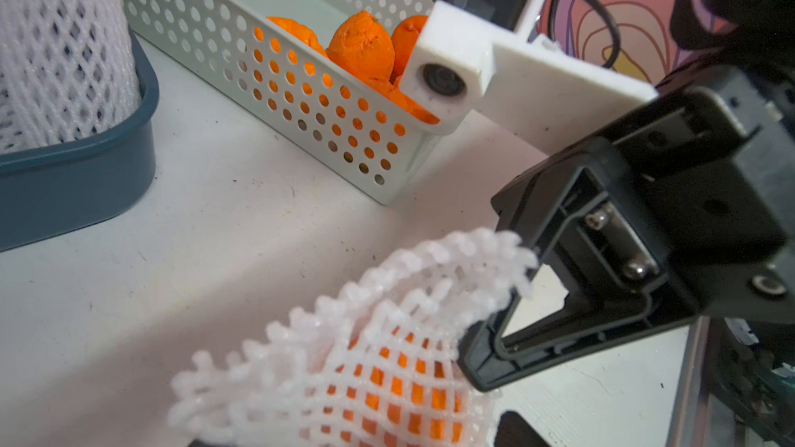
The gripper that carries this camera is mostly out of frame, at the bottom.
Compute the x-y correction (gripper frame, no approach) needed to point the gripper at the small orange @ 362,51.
Left 0.4cm; up 8.6cm
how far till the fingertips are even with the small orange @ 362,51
27.5cm
